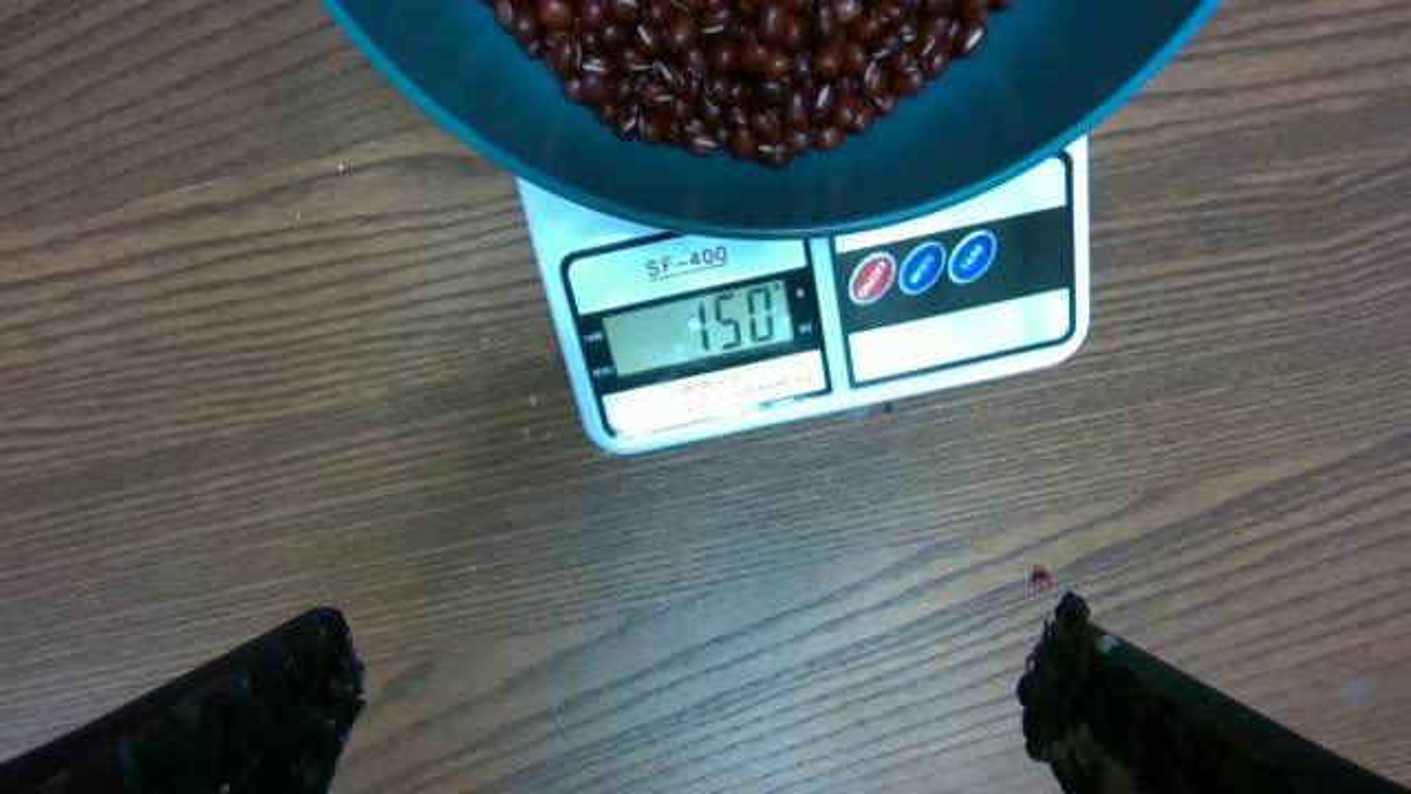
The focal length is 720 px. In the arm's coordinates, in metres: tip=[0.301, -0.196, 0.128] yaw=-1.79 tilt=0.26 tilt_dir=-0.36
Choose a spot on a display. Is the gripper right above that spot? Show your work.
Display: pixel (733, 320)
Going straight down, the gripper lands at: (690, 430)
Error right in the picture ~ 0.012 m
Error up in the picture ~ 0.033 m
Picture right, in the arm's axes = (cos(yaw), sin(yaw)) = (cos(-1.79), sin(-1.79)) = (-0.217, -0.976)
Picture up, in the arm's axes = (-sin(yaw), cos(yaw)) = (0.976, -0.217)
Move = error right * picture right + error up * picture up = 0.012 * (-0.217, -0.976) + 0.033 * (0.976, -0.217) = (0.030, -0.019) m
Target = tip + move = (0.301, -0.196) + (0.030, -0.019) = (0.331, -0.215) m
Length of the move = sqrt(0.030**2 + (-0.019)**2) = 0.036 m
Lined up (within 0.02 m)? 0.036 >= 0.02, so no
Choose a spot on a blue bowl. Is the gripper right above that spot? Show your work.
Blue bowl: pixel (1070, 56)
Going straight down, the gripper lands at: (690, 430)
Error right in the picture ~ 0.070 m
Error up in the picture ~ 0.089 m
Picture right, in the arm's axes = (cos(yaw), sin(yaw)) = (cos(-1.79), sin(-1.79)) = (-0.217, -0.976)
Picture up, in the arm's axes = (-sin(yaw), cos(yaw)) = (0.976, -0.217)
Move = error right * picture right + error up * picture up = 0.070 * (-0.217, -0.976) + 0.089 * (0.976, -0.217) = (0.072, -0.088) m
Target = tip + move = (0.301, -0.196) + (0.072, -0.088) = (0.373, -0.284) m
Length of the move = sqrt(0.072**2 + (-0.088)**2) = 0.114 m
Lined up (within 0.02 m)? 0.114 >= 0.02, so no
